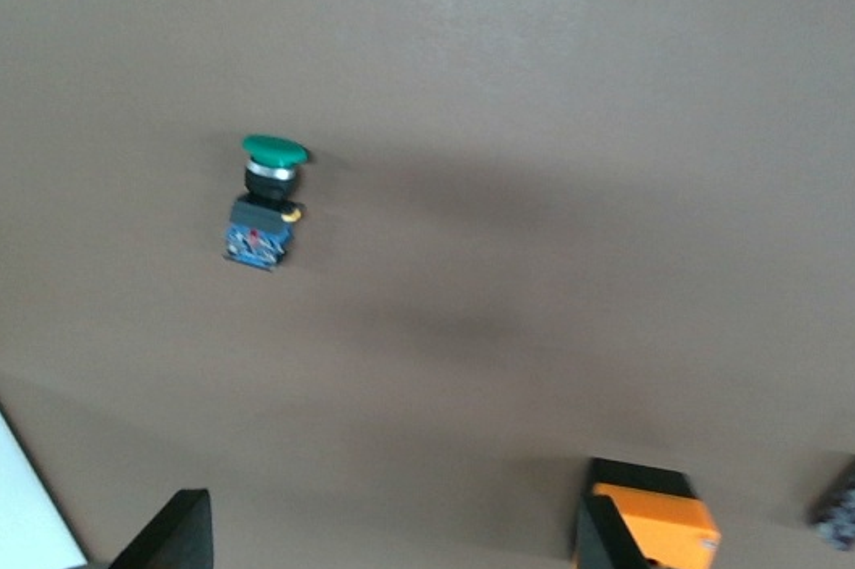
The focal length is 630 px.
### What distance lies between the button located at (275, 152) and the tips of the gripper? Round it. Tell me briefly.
Looks like 10in.

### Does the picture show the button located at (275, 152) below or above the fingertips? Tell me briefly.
In the picture, the button located at (275, 152) is above the fingertips.

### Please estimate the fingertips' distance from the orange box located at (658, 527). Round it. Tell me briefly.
Around 11in to the orange box located at (658, 527).

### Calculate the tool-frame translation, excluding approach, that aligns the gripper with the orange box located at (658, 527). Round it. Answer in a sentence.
You'd move 6in to the right and 5in down.

